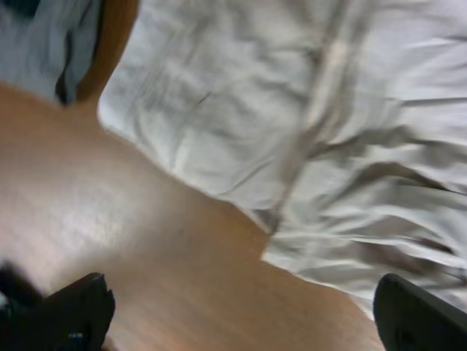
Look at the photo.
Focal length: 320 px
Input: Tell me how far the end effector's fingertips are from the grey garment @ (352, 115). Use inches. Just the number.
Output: 7.1
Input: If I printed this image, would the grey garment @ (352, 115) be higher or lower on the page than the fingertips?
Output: higher
